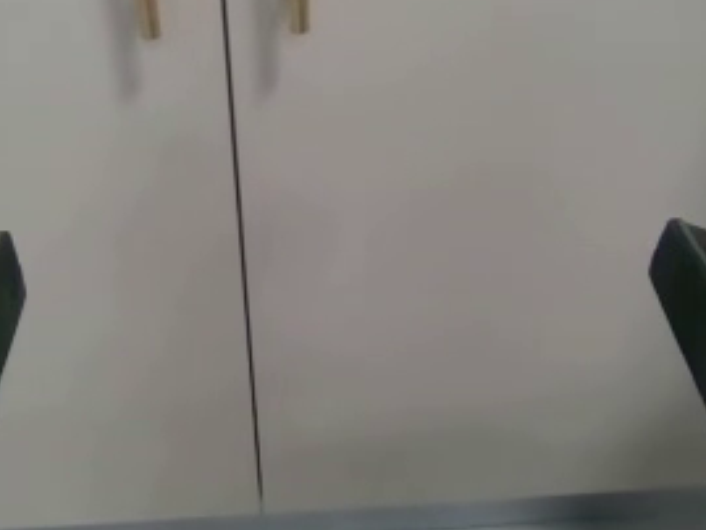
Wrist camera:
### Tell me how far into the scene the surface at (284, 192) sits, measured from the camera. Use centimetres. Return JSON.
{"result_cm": 54.6}

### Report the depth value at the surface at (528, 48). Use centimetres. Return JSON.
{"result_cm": 51.4}

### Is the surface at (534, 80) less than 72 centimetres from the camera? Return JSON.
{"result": true}

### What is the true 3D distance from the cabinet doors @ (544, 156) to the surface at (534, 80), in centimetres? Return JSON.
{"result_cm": 5.5}

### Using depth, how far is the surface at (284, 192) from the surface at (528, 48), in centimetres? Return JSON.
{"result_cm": 17.0}

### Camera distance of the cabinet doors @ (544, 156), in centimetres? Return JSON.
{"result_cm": 55.9}

